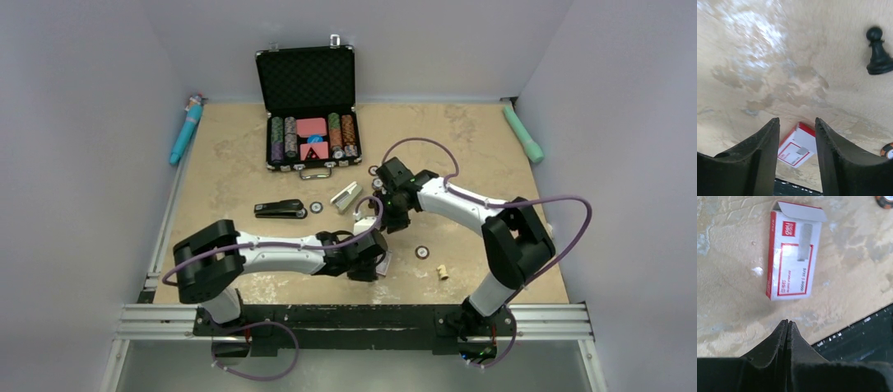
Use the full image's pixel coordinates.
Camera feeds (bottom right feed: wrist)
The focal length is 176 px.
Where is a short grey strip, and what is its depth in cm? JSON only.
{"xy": [805, 241], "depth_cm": 13.5}
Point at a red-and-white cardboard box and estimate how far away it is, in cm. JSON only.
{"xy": [793, 252], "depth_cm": 13.5}
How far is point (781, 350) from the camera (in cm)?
8.6
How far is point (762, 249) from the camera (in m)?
0.14
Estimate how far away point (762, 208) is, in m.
0.13
